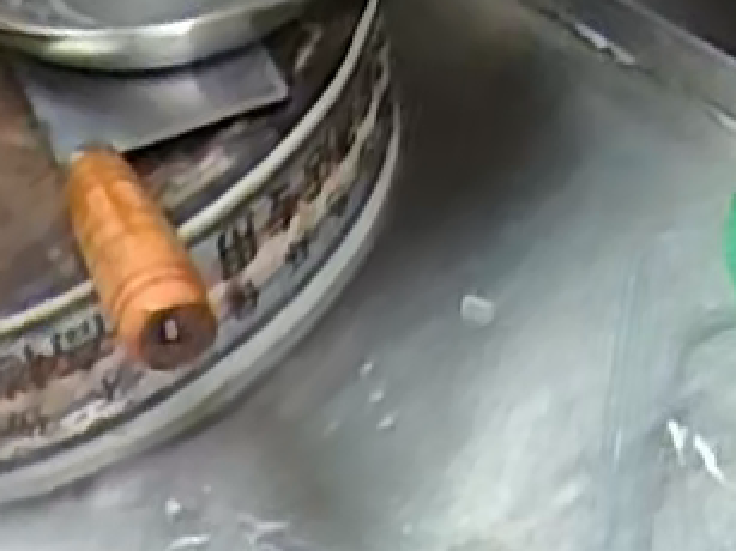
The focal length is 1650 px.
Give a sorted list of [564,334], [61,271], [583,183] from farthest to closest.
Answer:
1. [583,183]
2. [564,334]
3. [61,271]

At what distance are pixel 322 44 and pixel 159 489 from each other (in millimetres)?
198

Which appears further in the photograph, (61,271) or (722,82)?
(722,82)

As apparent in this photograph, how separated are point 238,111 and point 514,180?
167 millimetres

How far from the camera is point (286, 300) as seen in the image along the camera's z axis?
2.244ft

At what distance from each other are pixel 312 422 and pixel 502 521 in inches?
3.77

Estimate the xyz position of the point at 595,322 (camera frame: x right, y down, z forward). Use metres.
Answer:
(0.094, 0.019, 0.679)

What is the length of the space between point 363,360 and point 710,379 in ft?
0.456

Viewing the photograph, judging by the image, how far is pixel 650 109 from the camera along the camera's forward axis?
2.531 ft

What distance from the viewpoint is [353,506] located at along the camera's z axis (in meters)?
0.623

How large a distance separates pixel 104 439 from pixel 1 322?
0.080 metres

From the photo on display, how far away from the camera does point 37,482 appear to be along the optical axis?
0.654m

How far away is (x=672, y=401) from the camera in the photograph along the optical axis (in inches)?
25.28

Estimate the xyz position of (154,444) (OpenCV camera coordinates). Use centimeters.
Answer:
(-8.5, 6.7, 66.4)

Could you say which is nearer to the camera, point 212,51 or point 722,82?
point 212,51

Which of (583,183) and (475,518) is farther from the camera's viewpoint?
(583,183)

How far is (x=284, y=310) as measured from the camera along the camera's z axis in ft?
2.247

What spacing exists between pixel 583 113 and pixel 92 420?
0.955 ft

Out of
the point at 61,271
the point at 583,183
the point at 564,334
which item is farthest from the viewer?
the point at 583,183

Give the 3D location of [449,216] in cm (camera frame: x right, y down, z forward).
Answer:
(3.7, -2.7, 74.8)

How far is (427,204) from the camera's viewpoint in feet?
2.480

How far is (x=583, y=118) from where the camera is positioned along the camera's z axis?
789mm

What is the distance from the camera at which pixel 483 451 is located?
63.7 centimetres
